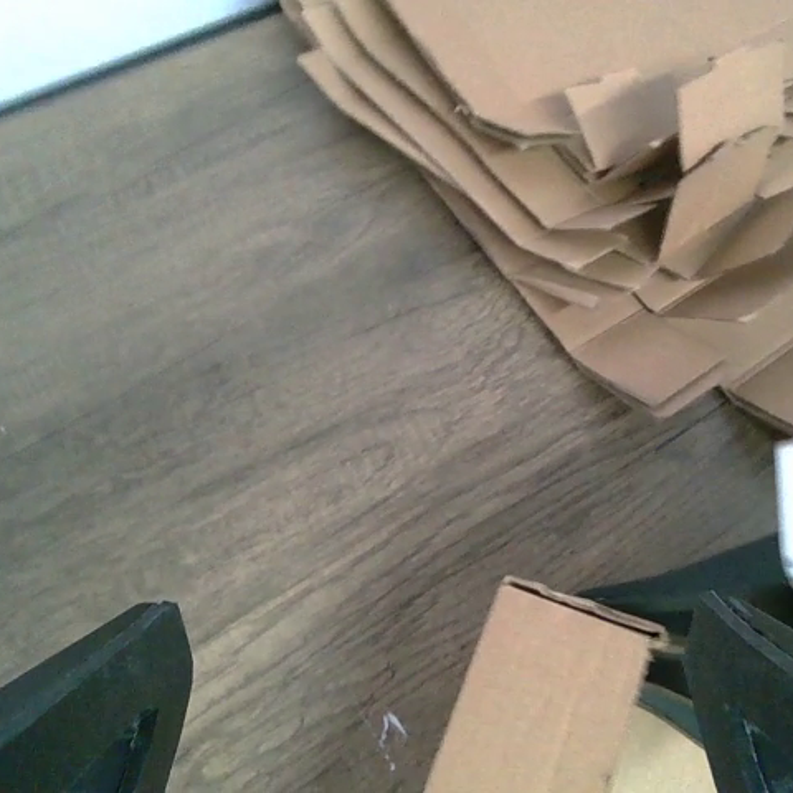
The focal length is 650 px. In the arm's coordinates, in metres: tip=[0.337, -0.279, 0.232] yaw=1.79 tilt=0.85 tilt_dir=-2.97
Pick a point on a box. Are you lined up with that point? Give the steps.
Box: pixel (547, 719)
Spot straight below the gripper: (413, 671)
Gap right in the picture ≈ 0.038 m
Gap up in the picture ≈ -0.016 m
Picture right, in the arm's axes = (cos(yaw), sin(yaw)) = (cos(1.79), sin(1.79)) = (-0.217, 0.976)
Picture up, in the arm's axes = (-sin(yaw), cos(yaw)) = (-0.976, -0.217)
Move = gap right · picture right + gap up · picture up = 0.038 · (-0.217, 0.976) + (-0.016) · (-0.976, -0.217) = (0.007, 0.041) m
New position = tip + move = (0.337, -0.279) + (0.007, 0.041) = (0.344, -0.238) m
Length of the move = √(0.007² + 0.041²) = 0.042 m
Lined up (within 0.02 m)? 0.042 ≥ 0.02, so no
